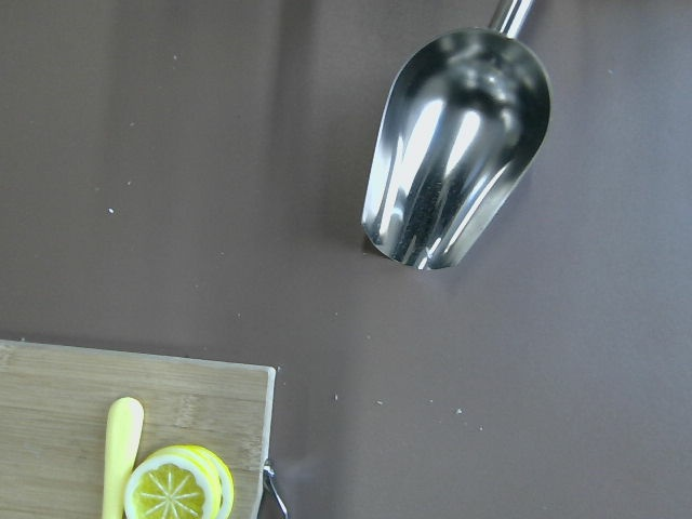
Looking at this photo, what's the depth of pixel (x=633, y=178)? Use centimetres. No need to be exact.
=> around 33 cm
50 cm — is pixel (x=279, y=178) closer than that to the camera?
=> yes
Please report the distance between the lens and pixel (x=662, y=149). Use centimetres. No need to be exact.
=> around 33 cm
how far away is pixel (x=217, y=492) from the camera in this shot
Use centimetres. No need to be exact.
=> around 31 cm
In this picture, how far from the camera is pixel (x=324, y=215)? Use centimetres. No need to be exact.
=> around 34 cm
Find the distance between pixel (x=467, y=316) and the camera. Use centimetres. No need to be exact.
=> around 33 cm
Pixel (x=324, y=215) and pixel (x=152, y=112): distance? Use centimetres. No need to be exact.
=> around 15 cm
